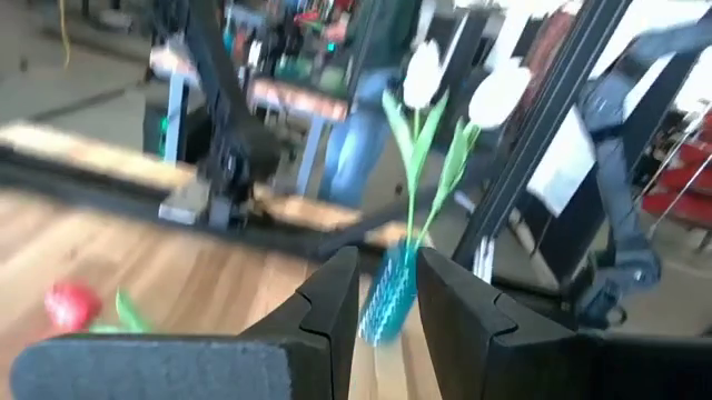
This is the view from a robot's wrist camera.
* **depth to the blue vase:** 16.1 inches
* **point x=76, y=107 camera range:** 104.2 inches
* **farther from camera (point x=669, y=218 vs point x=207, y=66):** point x=669, y=218
